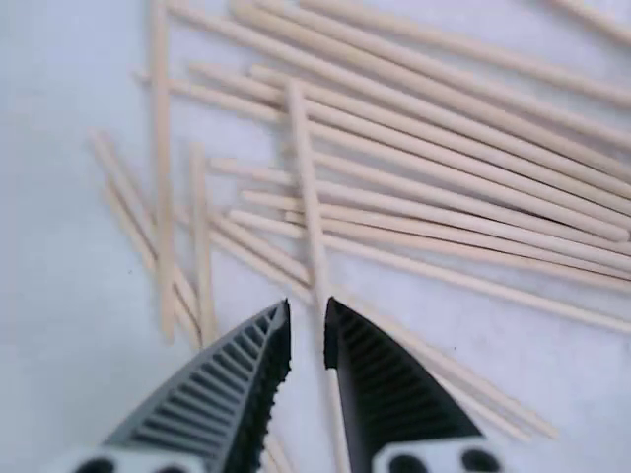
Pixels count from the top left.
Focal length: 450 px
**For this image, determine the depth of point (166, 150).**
approx. 174 mm

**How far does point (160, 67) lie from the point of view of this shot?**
approx. 163 mm

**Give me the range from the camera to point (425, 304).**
approx. 187 mm

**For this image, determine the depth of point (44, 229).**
approx. 186 mm

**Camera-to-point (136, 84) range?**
approx. 166 mm

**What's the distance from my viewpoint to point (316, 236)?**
approx. 177 mm

